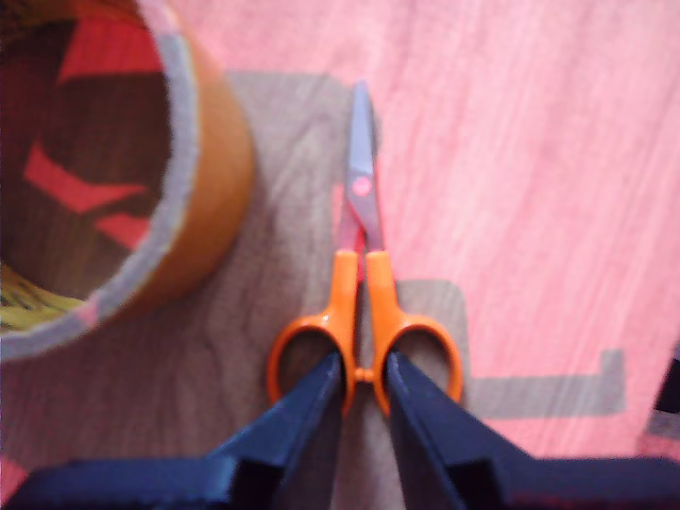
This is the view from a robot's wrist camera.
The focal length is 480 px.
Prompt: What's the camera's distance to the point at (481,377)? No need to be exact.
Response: ~139 millimeters

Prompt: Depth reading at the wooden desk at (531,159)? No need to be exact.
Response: ~134 millimeters

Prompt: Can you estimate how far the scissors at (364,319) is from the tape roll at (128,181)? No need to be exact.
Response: ~77 millimeters

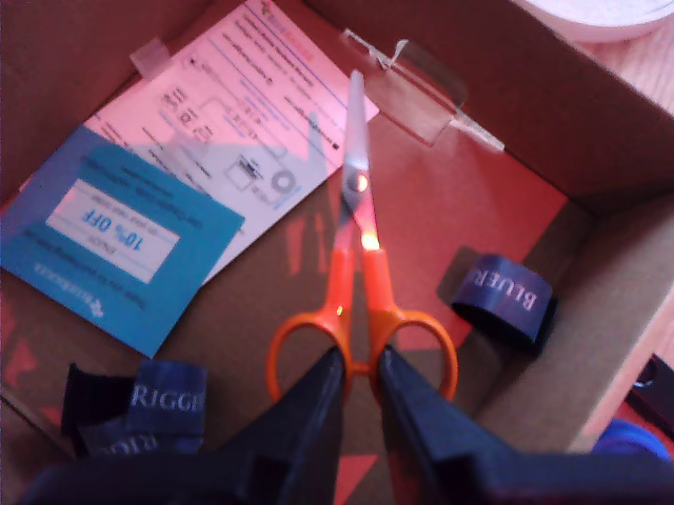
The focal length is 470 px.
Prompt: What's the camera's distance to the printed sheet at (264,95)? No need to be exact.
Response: ~200 millimeters

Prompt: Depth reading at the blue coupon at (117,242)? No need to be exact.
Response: ~183 millimeters

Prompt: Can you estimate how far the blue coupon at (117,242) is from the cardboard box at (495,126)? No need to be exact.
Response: ~156 millimeters

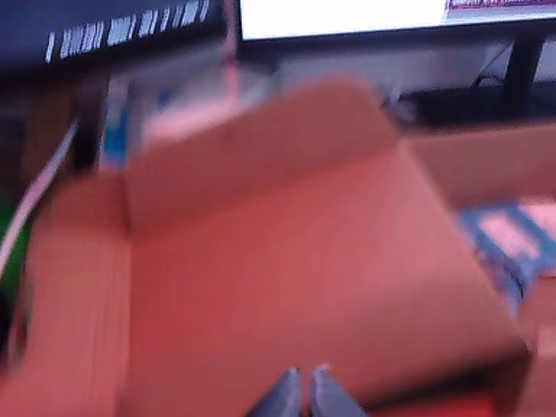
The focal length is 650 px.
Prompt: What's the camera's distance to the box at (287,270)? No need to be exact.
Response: ~374 millimeters

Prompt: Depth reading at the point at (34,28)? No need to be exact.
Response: ~381 millimeters

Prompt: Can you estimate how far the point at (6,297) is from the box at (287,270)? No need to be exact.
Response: ~171 millimeters

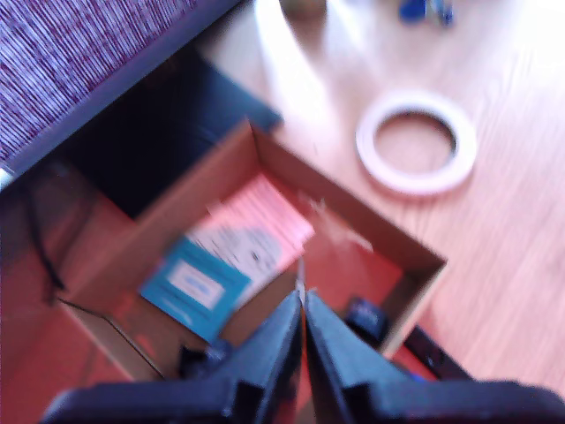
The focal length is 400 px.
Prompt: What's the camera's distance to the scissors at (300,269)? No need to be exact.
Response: ~356 millimeters

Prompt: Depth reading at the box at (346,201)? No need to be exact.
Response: ~332 millimeters

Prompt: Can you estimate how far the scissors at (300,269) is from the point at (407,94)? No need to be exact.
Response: ~219 millimeters

